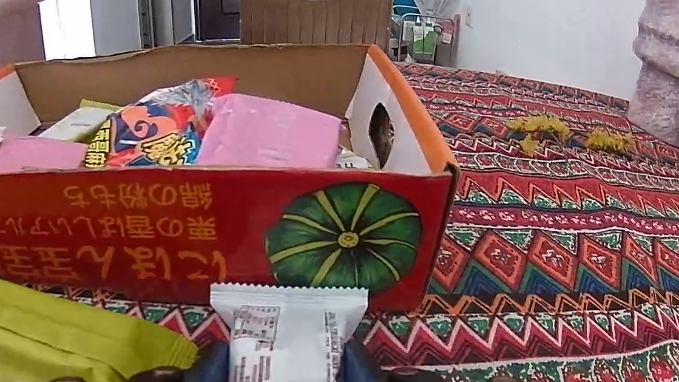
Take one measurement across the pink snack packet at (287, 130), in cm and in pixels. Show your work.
True size ≈ 6.1 cm
Opposite edges: (208, 128), (338, 132)
Size in pixels = √((338 − 208)² + (132 − 128)²) = 130 px
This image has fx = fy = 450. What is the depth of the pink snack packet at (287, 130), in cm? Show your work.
Distance = focal length × true size / size in pixels = 450 × 6.1 / 130 = 21.1 cm
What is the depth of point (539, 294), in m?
0.20
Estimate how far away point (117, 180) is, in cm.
15.3
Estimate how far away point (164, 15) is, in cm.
337.4
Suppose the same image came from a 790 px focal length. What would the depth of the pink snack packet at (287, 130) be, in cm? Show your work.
Distance = focal length × true size / size in pixels = 790 × 6.1 / 130 = 37.1 cm
